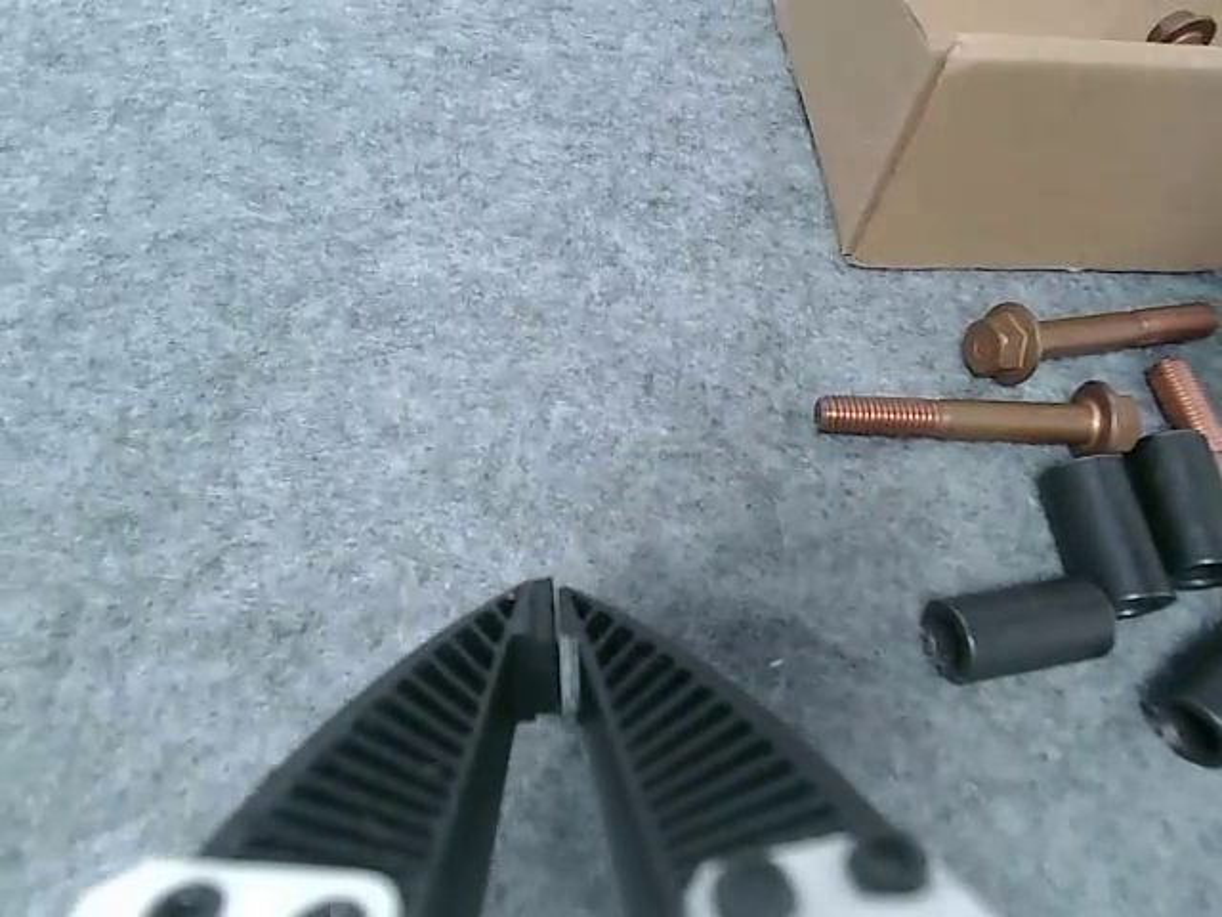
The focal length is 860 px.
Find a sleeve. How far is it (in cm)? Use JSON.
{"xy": [1012, 627], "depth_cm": 17.7}
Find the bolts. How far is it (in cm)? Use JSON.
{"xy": [974, 413], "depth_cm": 20.8}
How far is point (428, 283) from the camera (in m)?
0.225
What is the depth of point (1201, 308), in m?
0.233
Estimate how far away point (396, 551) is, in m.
0.189
